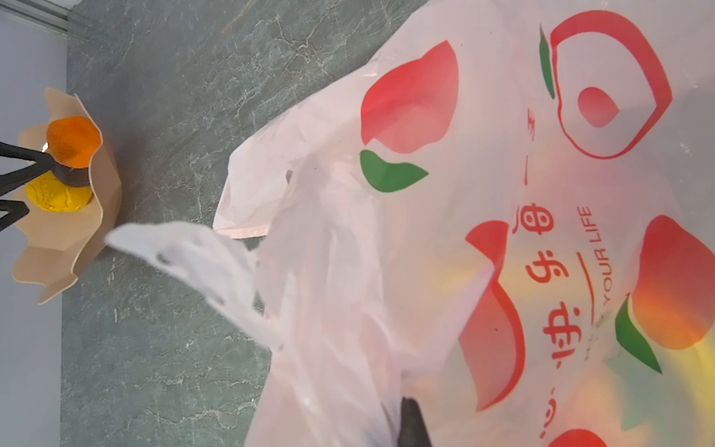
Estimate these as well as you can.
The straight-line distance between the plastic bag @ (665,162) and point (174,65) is 49.4 cm.
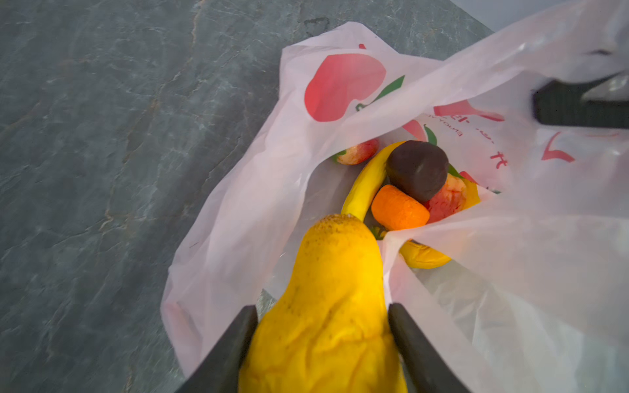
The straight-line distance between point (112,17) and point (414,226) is 41.5 cm.
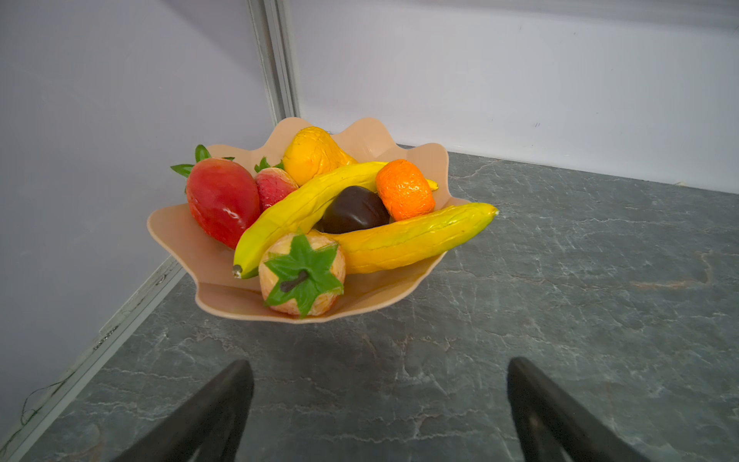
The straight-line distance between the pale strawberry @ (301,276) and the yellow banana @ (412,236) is 7.7 cm.
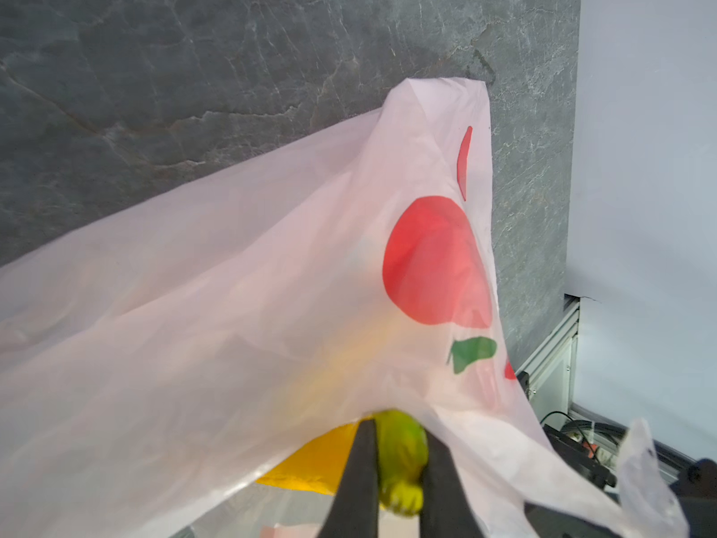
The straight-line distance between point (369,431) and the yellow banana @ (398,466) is 1.2 cm.
